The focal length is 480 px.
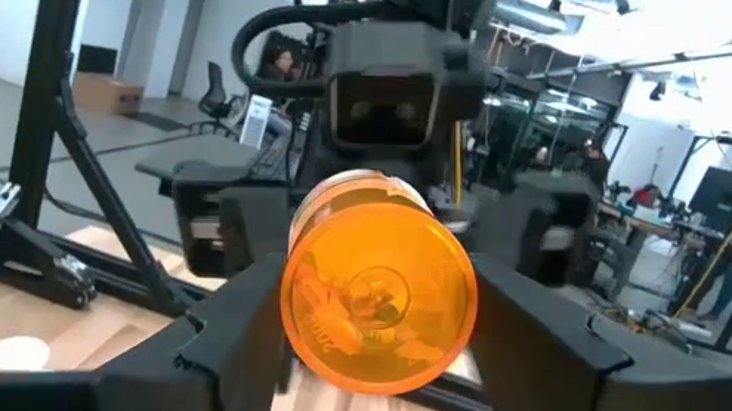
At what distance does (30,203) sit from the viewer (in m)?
0.597

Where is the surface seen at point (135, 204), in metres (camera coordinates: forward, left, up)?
(3.126, 1.556, 0.006)

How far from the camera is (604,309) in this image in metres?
4.215

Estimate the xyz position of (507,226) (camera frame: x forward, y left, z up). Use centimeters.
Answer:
(19.8, -5.7, -0.8)

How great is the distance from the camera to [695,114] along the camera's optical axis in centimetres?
506.0

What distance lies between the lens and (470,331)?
0.101 meters

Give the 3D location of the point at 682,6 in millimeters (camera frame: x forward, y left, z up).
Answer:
(4670, -3010, 1902)

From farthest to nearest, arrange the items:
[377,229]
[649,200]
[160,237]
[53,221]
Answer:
[649,200] > [160,237] > [53,221] > [377,229]

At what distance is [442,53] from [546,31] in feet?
18.958

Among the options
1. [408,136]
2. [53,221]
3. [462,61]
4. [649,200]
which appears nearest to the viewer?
[462,61]

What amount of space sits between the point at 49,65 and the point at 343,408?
1.822ft

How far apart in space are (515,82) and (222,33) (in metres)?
3.597

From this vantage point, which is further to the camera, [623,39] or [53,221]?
[623,39]

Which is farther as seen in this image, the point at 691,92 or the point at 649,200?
the point at 691,92

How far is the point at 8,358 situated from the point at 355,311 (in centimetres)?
42.6

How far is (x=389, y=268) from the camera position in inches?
3.88

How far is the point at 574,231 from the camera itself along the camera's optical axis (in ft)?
0.712

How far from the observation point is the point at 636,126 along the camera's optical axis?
5.186 metres

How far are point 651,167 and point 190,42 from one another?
5.484m

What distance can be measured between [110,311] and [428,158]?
54.3 cm

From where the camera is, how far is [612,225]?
15.365ft

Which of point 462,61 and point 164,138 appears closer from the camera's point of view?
point 462,61

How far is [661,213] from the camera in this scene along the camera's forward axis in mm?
4409
